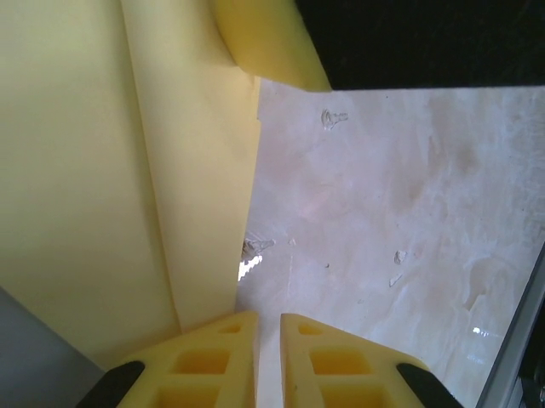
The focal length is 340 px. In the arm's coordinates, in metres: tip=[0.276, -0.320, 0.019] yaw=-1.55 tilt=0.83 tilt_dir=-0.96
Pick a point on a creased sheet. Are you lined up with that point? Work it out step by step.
Creased sheet: at (197, 99)
Spot straight below the gripper: (256, 323)
Gap right in the image ≈ -0.020 m
Gap up in the image ≈ 0.061 m
Image right, in the arm's axes = (cos(yaw), sin(yaw)) = (cos(-1.55), sin(-1.55)) = (0.021, -1.000)
Image up, in the arm's axes = (-sin(yaw), cos(yaw)) = (1.000, 0.021)
Move = gap right × image right + gap up × image up = -0.020 × (0.021, -1.000) + 0.061 × (1.000, 0.021) = (0.061, 0.021) m
New position = tip + move = (0.276, -0.320) + (0.061, 0.021) = (0.337, -0.299) m
Distance to move = √(0.061² + 0.021²) = 0.065 m
Lined up (within 0.02 m)? 0.065 ≥ 0.02, so no
